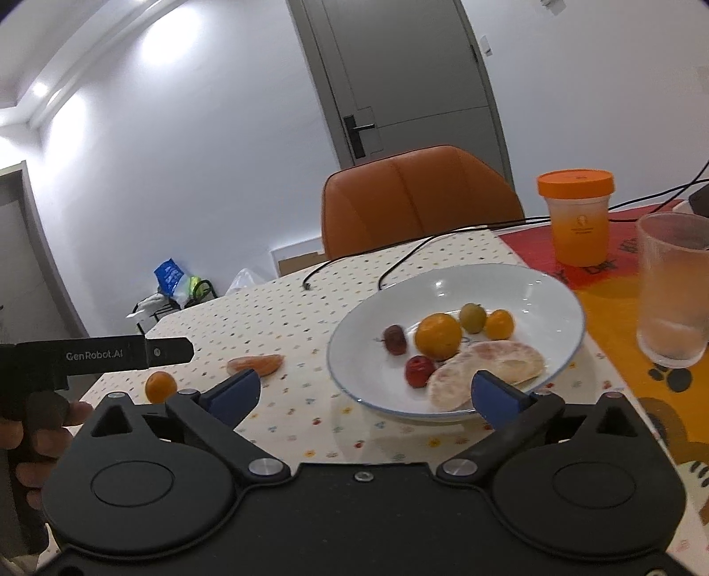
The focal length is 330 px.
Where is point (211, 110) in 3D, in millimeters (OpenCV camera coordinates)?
(-866, -1034, 1530)

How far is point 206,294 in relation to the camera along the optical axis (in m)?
1.906

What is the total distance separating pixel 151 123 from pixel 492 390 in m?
2.261

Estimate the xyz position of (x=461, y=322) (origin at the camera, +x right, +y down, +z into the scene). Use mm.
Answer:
(87, 26, 286)

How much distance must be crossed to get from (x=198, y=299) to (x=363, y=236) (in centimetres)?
155.1

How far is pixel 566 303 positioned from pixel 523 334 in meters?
0.046

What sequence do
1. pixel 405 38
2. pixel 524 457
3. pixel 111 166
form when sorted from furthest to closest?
pixel 111 166, pixel 405 38, pixel 524 457

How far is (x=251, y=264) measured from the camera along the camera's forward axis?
1.895m

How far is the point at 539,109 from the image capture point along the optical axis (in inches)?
41.05

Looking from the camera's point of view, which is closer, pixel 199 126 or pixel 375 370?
pixel 375 370

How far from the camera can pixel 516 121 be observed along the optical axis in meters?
1.293

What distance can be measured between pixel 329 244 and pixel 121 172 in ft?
6.550

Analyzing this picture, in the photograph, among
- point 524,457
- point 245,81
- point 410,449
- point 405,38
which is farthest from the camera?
point 245,81

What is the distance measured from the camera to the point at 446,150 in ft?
2.428

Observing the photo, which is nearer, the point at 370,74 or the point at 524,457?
the point at 524,457

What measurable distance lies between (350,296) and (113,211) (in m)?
2.267

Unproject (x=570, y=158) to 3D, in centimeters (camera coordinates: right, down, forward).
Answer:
(75.0, -48.9, 96.5)

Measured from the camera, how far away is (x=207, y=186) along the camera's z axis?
1.714 metres

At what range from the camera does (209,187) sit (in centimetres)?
171.7

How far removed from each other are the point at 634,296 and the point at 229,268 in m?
1.997

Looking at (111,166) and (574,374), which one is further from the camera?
(111,166)

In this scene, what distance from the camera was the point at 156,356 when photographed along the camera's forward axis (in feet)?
0.626

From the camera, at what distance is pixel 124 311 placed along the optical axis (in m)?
2.100
